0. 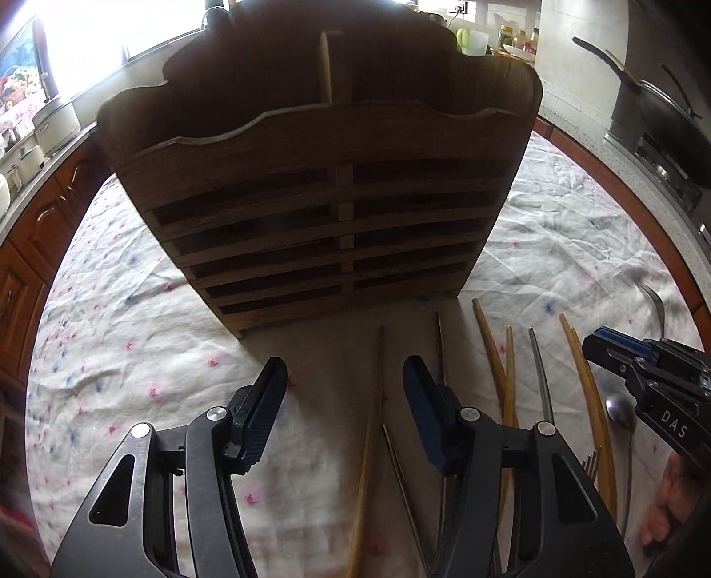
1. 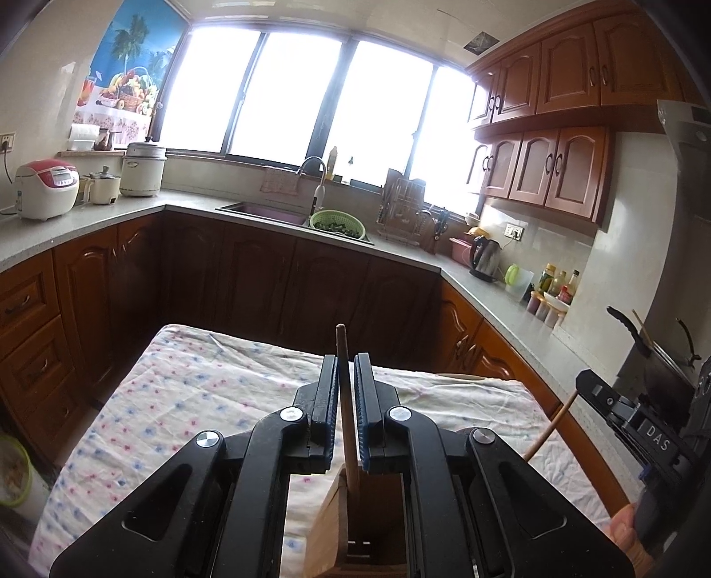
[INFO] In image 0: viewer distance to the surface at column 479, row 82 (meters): 0.08
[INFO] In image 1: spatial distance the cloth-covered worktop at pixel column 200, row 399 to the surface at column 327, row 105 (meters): 1.97
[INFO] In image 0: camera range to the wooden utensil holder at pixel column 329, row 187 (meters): 0.08
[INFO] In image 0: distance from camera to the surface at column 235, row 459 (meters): 0.07
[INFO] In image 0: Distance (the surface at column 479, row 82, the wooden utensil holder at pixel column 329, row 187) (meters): 0.08
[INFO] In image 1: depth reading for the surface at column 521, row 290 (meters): 1.15
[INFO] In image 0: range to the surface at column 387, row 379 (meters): 0.14
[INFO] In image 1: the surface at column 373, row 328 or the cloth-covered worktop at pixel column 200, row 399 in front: cloth-covered worktop at pixel column 200, row 399
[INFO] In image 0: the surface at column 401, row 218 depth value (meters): 0.10
